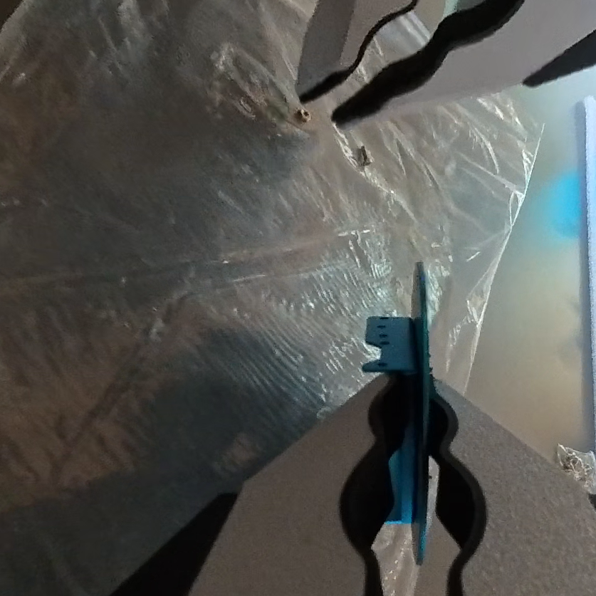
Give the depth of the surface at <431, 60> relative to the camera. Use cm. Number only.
20

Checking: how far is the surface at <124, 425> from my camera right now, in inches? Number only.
6

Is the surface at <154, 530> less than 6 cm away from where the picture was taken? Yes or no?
No

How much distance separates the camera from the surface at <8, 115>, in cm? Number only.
16

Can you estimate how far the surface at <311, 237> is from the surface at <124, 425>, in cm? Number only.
9

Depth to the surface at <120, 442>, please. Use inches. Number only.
6

